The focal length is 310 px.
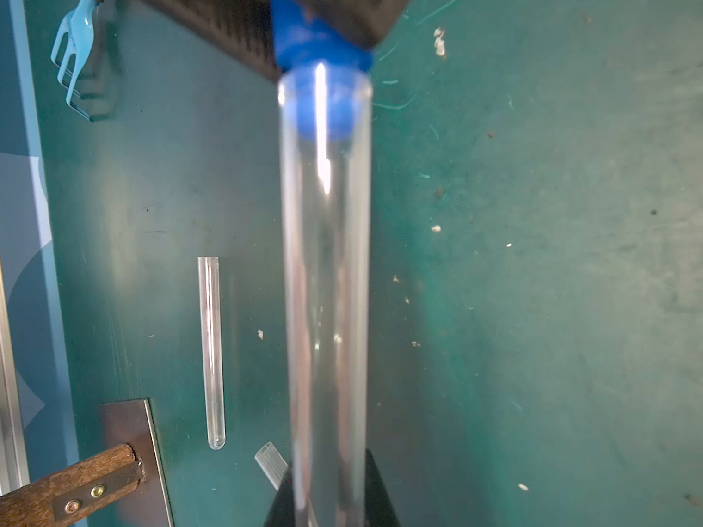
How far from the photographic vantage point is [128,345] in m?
0.32

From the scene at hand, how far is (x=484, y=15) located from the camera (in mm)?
141

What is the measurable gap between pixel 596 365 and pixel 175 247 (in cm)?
29.1

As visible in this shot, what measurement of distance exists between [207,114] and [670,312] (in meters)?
0.28

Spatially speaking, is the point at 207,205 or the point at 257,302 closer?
the point at 257,302

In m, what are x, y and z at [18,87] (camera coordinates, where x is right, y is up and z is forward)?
(-0.456, 0.226, 0.404)

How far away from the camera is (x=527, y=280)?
136 mm

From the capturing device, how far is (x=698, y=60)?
112 mm

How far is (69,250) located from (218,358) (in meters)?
0.33

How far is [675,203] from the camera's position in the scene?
115 millimetres

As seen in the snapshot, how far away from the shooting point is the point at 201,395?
0.26 metres

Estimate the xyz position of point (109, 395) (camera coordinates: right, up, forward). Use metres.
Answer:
(-0.301, -0.152, 0.353)

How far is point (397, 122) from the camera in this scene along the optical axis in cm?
16.1

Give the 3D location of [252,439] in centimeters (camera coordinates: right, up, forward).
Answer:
(-7.7, -12.7, 22.7)

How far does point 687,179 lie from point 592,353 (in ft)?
0.20

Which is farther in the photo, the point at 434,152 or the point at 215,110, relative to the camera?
the point at 215,110

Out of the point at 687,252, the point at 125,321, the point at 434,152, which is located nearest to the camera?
the point at 687,252

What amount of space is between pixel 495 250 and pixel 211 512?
309mm

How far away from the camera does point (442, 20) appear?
14.9 centimetres

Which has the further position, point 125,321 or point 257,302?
point 125,321

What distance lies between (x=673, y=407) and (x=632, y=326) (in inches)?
1.13

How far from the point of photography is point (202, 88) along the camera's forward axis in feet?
0.77

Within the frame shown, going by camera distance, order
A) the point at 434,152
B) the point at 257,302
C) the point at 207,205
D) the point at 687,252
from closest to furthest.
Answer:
the point at 687,252, the point at 434,152, the point at 257,302, the point at 207,205
